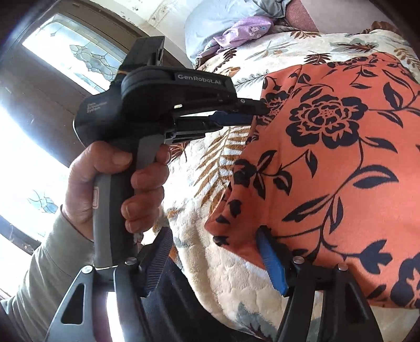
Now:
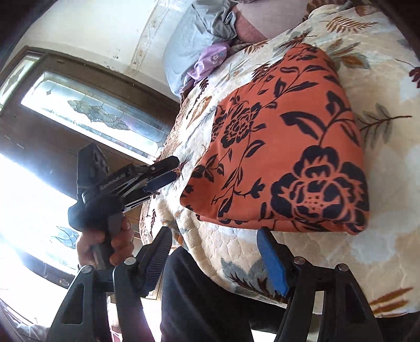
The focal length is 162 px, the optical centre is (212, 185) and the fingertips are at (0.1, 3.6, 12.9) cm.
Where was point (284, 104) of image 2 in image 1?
[416, 130]
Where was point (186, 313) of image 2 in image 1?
out of view
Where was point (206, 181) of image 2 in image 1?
[254, 195]
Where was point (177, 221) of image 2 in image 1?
[171, 225]
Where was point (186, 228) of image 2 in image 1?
[186, 242]
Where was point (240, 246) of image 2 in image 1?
[280, 301]
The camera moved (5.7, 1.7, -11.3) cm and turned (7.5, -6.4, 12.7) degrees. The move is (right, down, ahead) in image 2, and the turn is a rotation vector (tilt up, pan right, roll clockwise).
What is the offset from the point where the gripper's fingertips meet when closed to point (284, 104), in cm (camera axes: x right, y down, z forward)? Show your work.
Match in image 1: (416, 130)
Lens distortion: too large to triangulate
Estimated depth: about 15.1 cm
Right of the camera: about 8.0 cm
Down from the camera: about -9.0 cm
Offset = (right, down, depth) - fingertips = (8.0, -9.0, 15.1) - (0.1, 3.6, 12.9) = (7.9, -12.6, 2.2) cm
Would closing now pinch that exact spot? no
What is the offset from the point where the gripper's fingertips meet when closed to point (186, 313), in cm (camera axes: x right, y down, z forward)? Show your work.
Match in image 1: out of view, so can't triangulate
Estimated depth: about 18.3 cm
Right of the camera: about -3.9 cm
Down from the camera: about 19.3 cm
Offset = (right, down, depth) - fingertips = (-3.9, 19.3, 18.3) - (0.1, 3.6, 12.9) = (-4.0, 15.7, 5.4) cm
Would closing now pinch that exact spot? no
